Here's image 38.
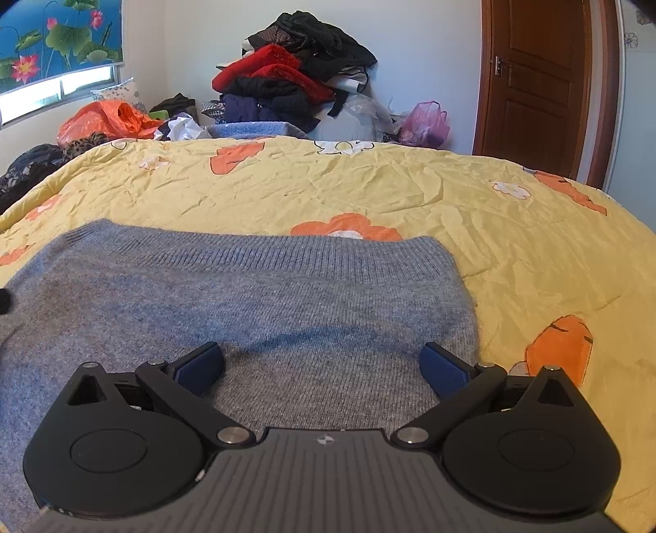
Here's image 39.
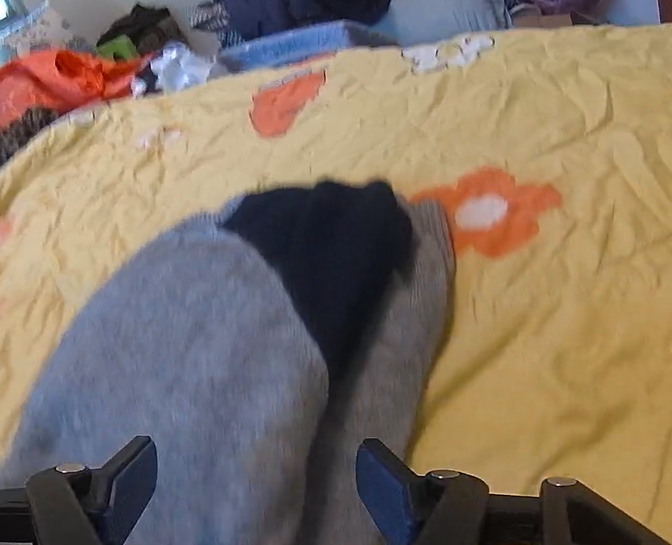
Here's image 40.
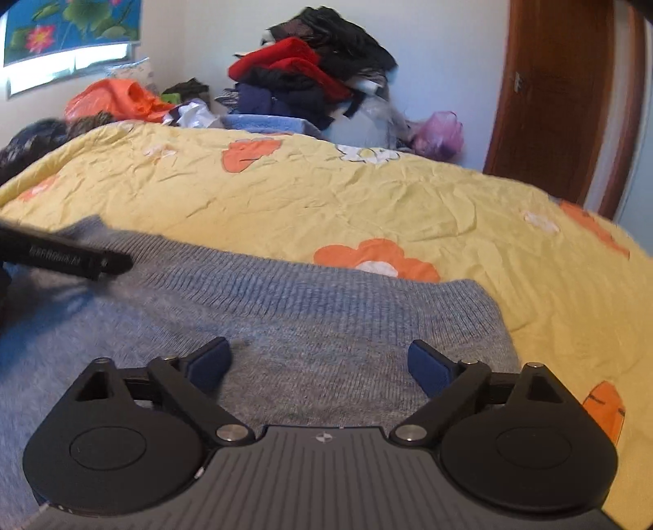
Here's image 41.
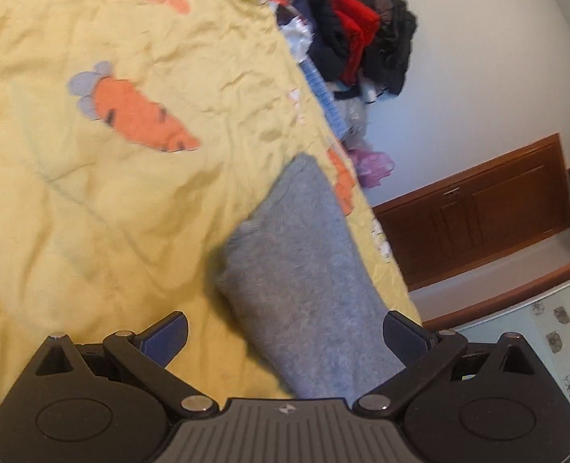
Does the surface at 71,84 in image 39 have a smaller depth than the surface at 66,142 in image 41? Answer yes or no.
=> No
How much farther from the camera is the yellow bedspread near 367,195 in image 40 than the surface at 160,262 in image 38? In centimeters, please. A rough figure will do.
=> 12 cm
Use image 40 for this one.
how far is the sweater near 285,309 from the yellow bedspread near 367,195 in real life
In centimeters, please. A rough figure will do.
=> Around 21 cm
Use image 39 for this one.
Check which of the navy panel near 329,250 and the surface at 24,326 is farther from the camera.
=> The surface at 24,326
